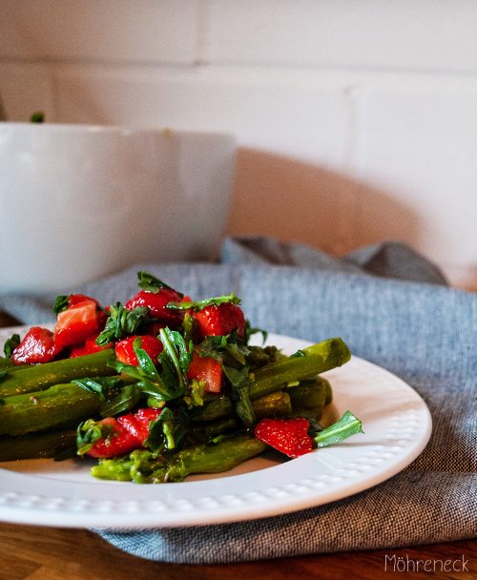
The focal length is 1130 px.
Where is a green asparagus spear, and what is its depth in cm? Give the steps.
Location: (179, 462)
Edge pixels: (93, 475), (265, 446)
Size in pixels = √((265 − 93)² + (475 − 446)²) = 174 px
Physical size ≈ 8.0 cm
Depth = focal length × physical size / size in pixels = 1130 × 8.0 / 174 = 52.0 cm
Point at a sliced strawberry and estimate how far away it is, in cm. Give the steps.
Location: (124, 433)
Edge pixels: (88, 454), (160, 409)
Size in pixels = √((160 − 88)² + (454 − 409)²) = 85 px
Physical size ≈ 4.0 cm
Depth = focal length × physical size / size in pixels = 1130 × 4.0 / 85 = 53.2 cm
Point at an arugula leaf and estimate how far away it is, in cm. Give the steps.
Location: (151, 375)
Edge pixels: (114, 361), (179, 396)
Size in pixels = √((179 − 114)² + (396 − 361)²) = 74 px
Physical size ≈ 3.5 cm
Depth = focal length × physical size / size in pixels = 1130 × 3.5 / 74 = 53.4 cm
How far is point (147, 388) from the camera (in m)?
0.539
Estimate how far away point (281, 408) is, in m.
0.570
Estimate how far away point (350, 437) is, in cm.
54.4
